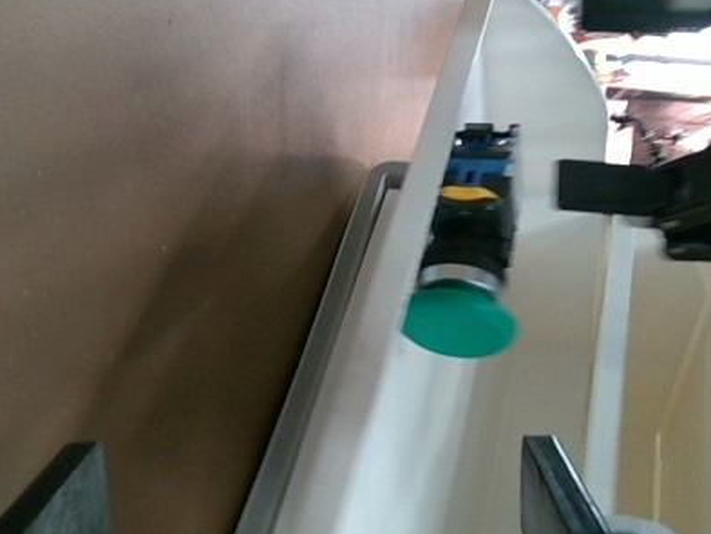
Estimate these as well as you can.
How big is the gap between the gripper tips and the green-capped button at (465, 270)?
The gap is 78 millimeters.
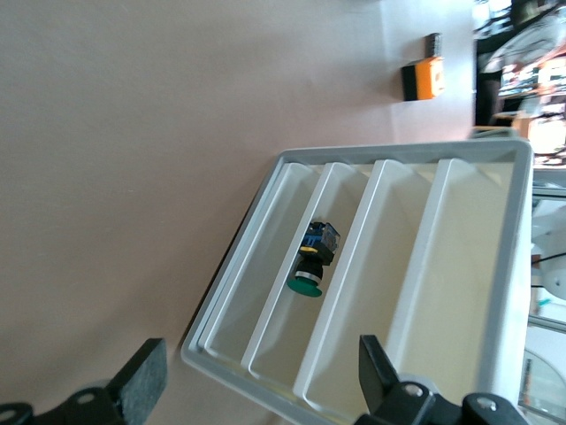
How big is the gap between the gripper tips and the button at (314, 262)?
The gap is 209 millimeters.
